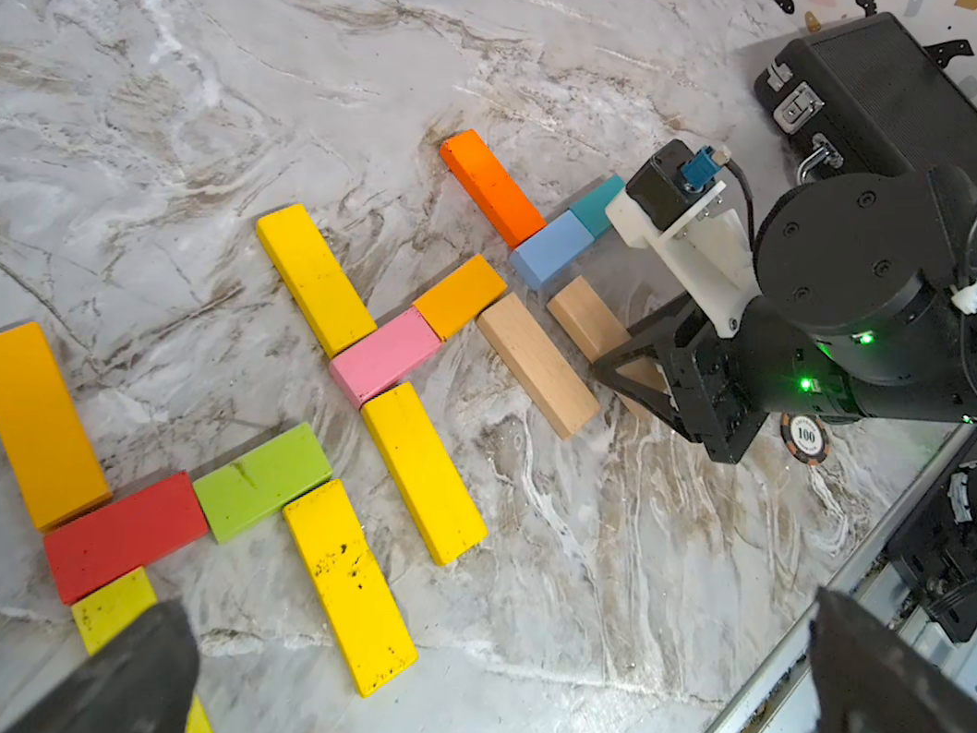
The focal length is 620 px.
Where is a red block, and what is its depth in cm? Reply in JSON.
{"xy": [138, 528], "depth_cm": 28.1}
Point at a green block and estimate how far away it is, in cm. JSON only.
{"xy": [248, 490], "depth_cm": 30.4}
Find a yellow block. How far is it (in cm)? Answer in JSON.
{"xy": [378, 648], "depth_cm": 29.2}
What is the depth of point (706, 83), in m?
0.61
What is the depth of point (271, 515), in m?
0.31
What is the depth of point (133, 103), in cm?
39.1
